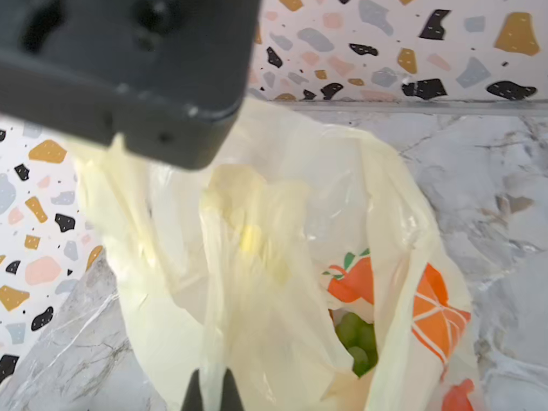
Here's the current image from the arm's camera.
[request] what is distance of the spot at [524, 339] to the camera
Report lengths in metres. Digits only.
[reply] 0.340
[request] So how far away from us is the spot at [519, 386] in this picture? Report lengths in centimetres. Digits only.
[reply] 32.4
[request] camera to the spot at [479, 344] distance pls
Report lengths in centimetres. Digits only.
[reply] 35.0
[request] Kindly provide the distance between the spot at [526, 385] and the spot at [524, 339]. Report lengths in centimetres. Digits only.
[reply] 3.3
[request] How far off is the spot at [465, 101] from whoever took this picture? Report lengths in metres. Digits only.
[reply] 0.540
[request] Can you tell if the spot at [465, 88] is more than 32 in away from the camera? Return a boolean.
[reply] False
